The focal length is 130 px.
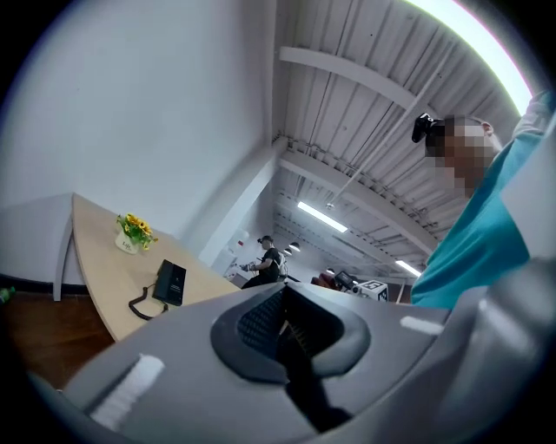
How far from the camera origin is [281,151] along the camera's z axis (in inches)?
87.76

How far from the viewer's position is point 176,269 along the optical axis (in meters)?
0.40

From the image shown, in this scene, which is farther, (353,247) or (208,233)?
(353,247)

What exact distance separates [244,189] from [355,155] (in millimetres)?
1800

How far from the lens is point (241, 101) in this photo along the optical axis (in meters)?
1.02

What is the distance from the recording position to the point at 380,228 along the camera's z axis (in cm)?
302.9

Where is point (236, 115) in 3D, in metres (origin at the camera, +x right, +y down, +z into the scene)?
(-0.464, -1.084, 1.112)

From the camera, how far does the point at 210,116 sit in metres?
0.86

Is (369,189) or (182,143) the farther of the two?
(369,189)

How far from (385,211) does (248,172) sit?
2483 millimetres

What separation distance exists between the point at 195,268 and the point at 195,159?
3.082ft

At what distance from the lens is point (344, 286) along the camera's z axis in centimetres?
77.2

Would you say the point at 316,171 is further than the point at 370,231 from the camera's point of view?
No

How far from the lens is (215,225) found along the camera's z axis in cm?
157.5

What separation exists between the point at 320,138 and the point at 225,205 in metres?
1.79

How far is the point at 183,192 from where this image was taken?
1.07 meters

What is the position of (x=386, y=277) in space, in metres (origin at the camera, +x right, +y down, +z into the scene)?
(4.678, 2.611, 4.669)
